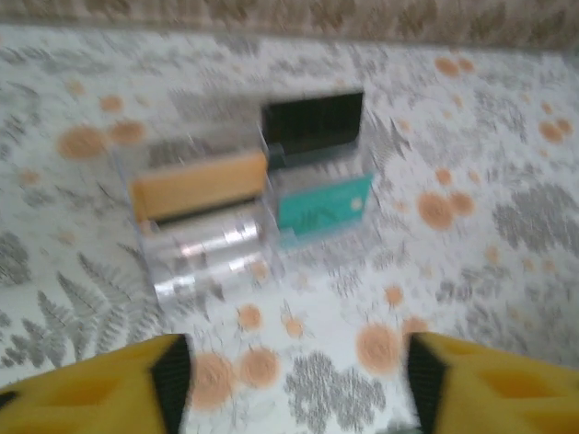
What's the depth of point column 30, row 375 in this frame? A rough figure will do.
Approximately 242 millimeters
Is point column 522, row 87 more in the foreground than point column 275, row 343? Yes or no?
No
Point column 307, row 74 is how far from point column 538, row 316? A rough figure will do.
Approximately 378 millimeters
Which is nearer to the camera, would you say: point column 307, row 74 or point column 58, row 425?
Point column 58, row 425
What's the z-distance of point column 522, row 117 from the camera? A rough figure will do.
Approximately 527 millimeters
Distance of point column 538, row 316 from the lens? A rough figure will do.
Approximately 370 millimeters
How far does point column 275, row 343 sit from point column 522, row 87? A rough figure will do.
Approximately 561 millimeters
